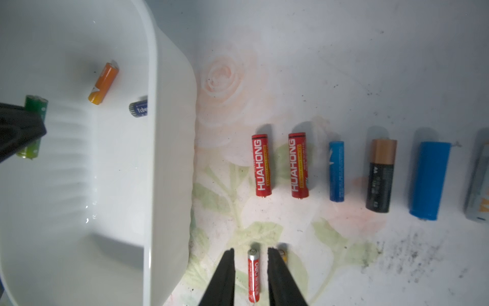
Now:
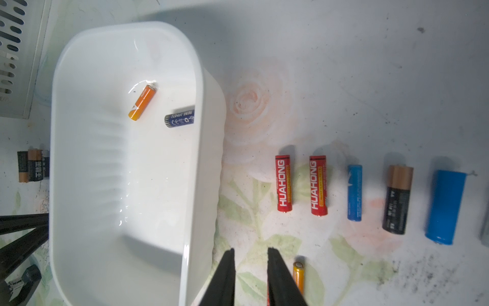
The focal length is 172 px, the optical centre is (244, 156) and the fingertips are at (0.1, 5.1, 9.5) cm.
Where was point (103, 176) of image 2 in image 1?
[63, 168]
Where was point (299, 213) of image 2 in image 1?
[280, 198]
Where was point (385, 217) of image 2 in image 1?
[369, 195]
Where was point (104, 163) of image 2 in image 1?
[64, 154]
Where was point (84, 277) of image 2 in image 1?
[43, 283]
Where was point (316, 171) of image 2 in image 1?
[296, 149]
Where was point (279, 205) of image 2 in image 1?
[258, 189]
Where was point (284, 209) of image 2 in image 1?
[263, 194]
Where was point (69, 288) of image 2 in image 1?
[23, 295]
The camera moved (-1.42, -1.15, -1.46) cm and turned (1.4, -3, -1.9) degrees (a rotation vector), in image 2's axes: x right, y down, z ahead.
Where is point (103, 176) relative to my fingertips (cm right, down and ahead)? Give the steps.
Match in image 1: (63, 168)
Lens distortion: small
With the camera's turn undone = (63, 168) rotated by (-1.4, 3, 1.9) degrees = (80, 166)
Disparity in x = 80 - 103 = -23 px
Pixels from centre = 80 - 244 = -164 px
Depth = (focal length · move right - pixels from centre · move ahead) / disparity = (172 · (-1.42) - (-164) · (-1.46)) / (-23) = (-244.24 - 239.44) / (-23) = -483.68 / (-23) = 21.0 cm
Right of the camera ≈ -17.4 cm
Down from the camera ≈ 2.2 cm
From the fingertips = (right, down, depth) - fingertips = (-17.4, 2.2, 21.0) - (0.1, 5.1, 9.5) = (-17.5, -2.9, 11.5) cm
Is that point where the fingertips would close? no
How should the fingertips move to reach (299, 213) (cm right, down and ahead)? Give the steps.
Match in image 1: (280, 198)
Lens distortion: small
With the camera's turn undone = (280, 198) rotated by (-1.4, 3, 1.9) degrees = (288, 204)
Disparity in x = 288 - 299 = -11 px
Pixels from centre = 288 - 244 = 44 px
Depth = (focal length · move right - pixels from centre · move ahead) / disparity = (172 · (-1.42) - 44 · (-1.46)) / (-11) = (-244.24 - (-64.24)) / (-11) = -180 / (-11) = 16.4 cm
Right of the camera ≈ 5.2 cm
Down from the camera ≈ 5.1 cm
From the fingertips = (right, down, depth) - fingertips = (5.2, 5.1, 16.4) - (0.1, 5.1, 9.5) = (5.1, 0.0, 6.9) cm
Is that point where the fingertips would close? no
